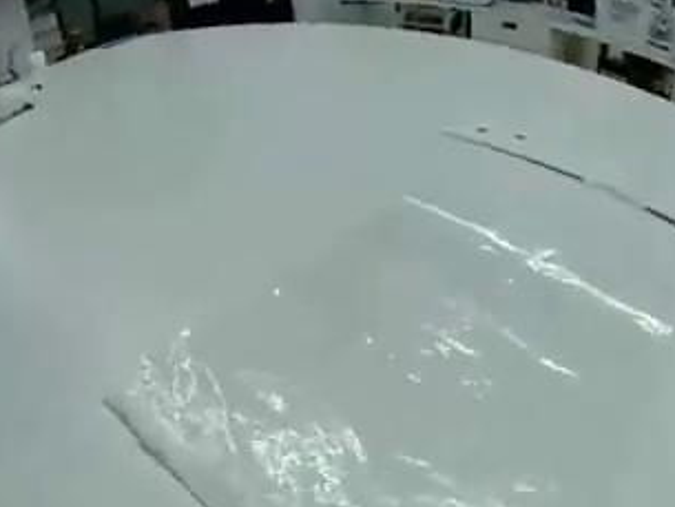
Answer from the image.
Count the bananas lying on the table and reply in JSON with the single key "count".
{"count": 0}

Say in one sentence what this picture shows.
A clear, shiny plastic bag or sheet lies on a pale table, with a cluttered room visible beyond the table's far edge.

Figure out whether the bag near column 406, row 388 or the point at column 656, row 133 is nearer the camera. Reply in plain English.
the bag near column 406, row 388

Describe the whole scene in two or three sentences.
A pale white or grey tabletop fills most of the view, its far edge looking curved through the wide-angle lens. A transparent plastic bag or sheet lies across the lower and right part of it, showing up mainly through bright, crinkled reflections and a few dark edge lines. Along the top, blurry furniture and other clutter can be seen in the background.

